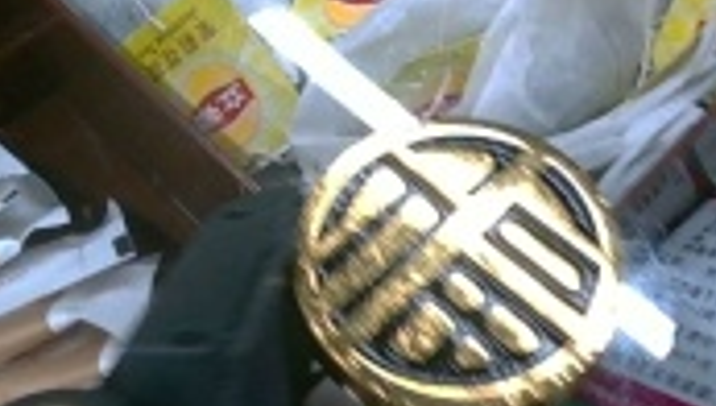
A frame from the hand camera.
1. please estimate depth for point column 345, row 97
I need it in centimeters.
13.9 centimeters
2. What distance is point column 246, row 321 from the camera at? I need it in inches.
2.9 inches
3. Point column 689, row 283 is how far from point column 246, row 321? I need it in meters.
0.098 meters
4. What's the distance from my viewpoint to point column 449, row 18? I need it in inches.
5.6 inches
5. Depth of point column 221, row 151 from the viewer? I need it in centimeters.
13.5 centimeters
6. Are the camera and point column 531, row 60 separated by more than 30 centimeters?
no
